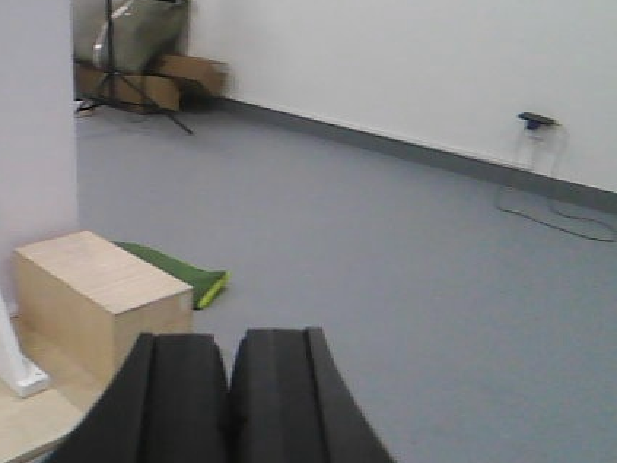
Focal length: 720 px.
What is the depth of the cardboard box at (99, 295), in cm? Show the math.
Real span: about 29.8 cm
Opposite edges: (61, 346), (130, 254)
Span in the image = sqrt((130 - 61)^2 + (346 - 254)^2) = 115 px
Distance from the camera = focal length * real span / span in the image = 720 * 29.8 / 115 = 186.6 cm
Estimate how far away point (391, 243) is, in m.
2.892
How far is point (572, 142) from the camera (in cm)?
355.9
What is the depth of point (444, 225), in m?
3.132
